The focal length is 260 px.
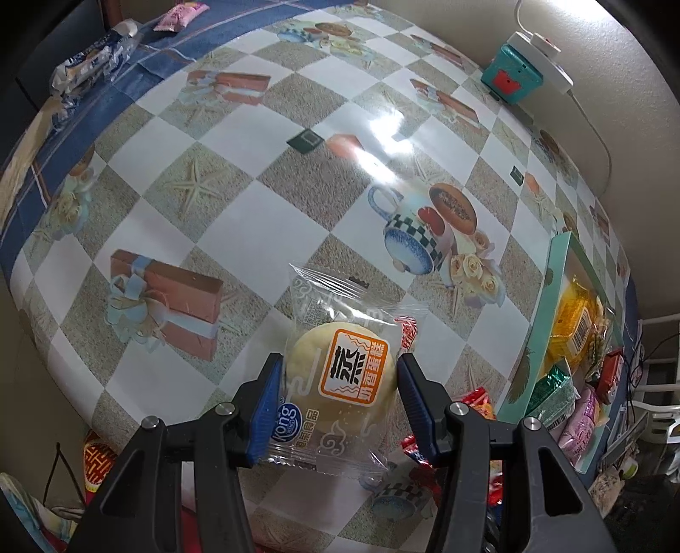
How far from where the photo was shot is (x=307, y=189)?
6.71 inches

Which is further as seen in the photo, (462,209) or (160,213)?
(462,209)

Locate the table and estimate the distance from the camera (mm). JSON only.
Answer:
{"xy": [238, 169], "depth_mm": 161}

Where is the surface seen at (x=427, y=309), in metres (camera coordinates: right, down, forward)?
(0.063, 0.012, 0.179)

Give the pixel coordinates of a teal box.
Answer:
[512, 78]

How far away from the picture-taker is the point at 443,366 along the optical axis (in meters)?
0.175

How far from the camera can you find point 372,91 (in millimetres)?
201

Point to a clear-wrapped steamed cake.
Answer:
[340, 378]

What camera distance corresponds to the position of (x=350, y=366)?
10.3 centimetres

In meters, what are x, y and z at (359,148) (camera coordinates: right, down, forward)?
(0.016, -0.115, 0.185)

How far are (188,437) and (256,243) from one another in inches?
4.79

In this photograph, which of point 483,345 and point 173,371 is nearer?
point 173,371

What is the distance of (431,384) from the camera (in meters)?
0.091

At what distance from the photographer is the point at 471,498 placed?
39mm

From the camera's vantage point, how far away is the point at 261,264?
156 mm

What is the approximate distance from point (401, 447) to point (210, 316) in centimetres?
15.6

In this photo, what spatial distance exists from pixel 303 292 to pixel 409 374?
0.208 ft

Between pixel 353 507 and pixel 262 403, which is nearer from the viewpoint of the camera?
pixel 262 403

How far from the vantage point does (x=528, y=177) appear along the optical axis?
0.239 m

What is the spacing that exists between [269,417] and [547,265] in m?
0.302
